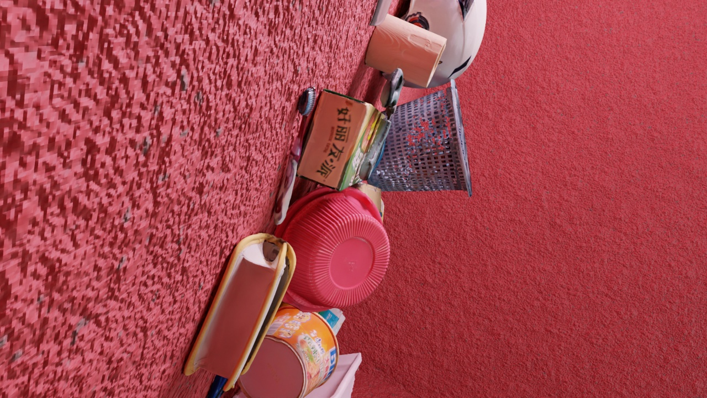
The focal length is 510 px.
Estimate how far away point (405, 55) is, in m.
0.760
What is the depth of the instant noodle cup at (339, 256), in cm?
70.6
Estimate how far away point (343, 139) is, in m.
0.686
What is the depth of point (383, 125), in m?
0.693
